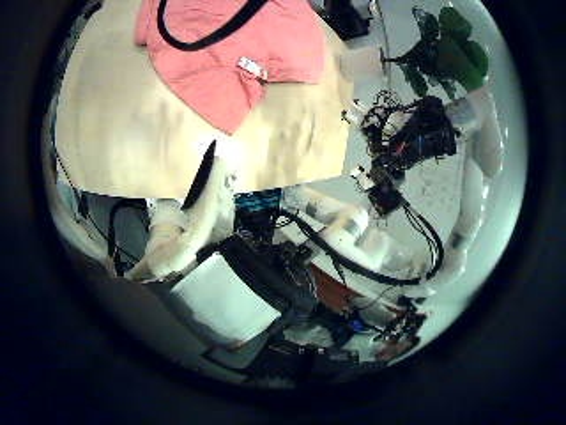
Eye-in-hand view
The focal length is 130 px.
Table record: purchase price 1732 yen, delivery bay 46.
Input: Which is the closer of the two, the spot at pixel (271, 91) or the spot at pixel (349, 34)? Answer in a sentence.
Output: Checking the spot at pixel (271, 91) against the spot at pixel (349, 34), the one with less depth is the spot at pixel (271, 91).
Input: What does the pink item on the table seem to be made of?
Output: It seems to be made of fabric.
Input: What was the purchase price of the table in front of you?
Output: The table's purchase price was 1732 yen.
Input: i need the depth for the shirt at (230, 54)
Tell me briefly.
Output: The shirt at (230, 54) is at a depth of 27.4 cm.
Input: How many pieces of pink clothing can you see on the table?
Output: Just one
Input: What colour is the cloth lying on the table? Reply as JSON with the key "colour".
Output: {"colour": "pink"}
